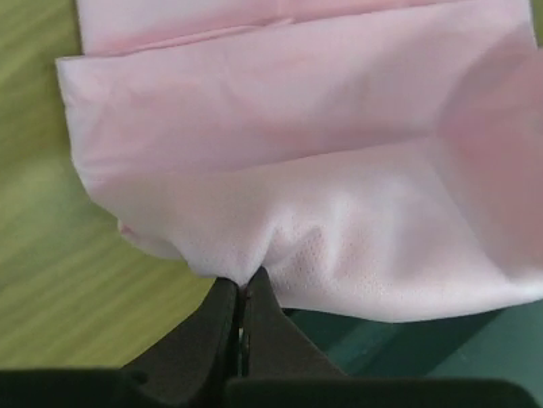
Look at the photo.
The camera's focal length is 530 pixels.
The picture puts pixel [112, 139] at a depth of 24 cm.
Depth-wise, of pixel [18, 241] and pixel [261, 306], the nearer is pixel [261, 306].
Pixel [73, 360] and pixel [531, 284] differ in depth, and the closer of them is pixel [531, 284].
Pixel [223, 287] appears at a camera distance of 12 cm.
